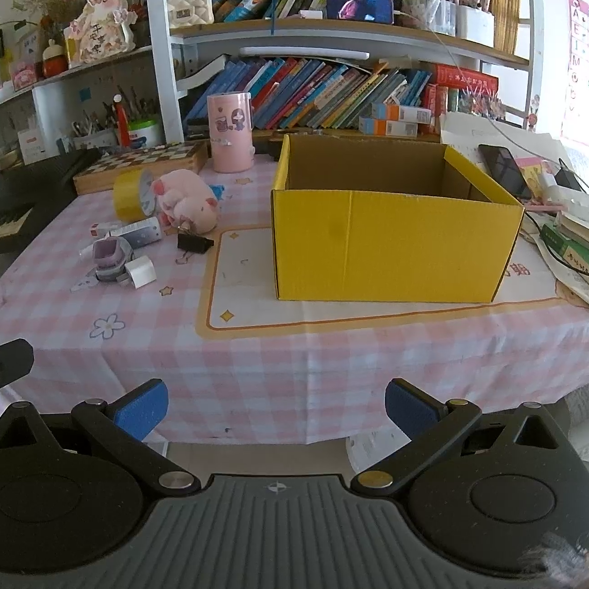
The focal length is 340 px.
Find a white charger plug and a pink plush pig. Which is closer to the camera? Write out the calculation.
White charger plug: pixel (141, 270), depth ≈ 36.1 cm
Pink plush pig: pixel (187, 201), depth ≈ 42.7 cm
Comparison: 36.1 < 42.7
Closer to the camera: white charger plug
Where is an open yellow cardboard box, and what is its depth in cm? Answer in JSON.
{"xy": [391, 244], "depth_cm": 28.6}
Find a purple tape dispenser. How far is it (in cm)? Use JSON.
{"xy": [110, 255], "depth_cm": 37.4}
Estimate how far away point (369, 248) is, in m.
0.291
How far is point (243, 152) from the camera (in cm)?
63.0
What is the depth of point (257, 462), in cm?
93.5
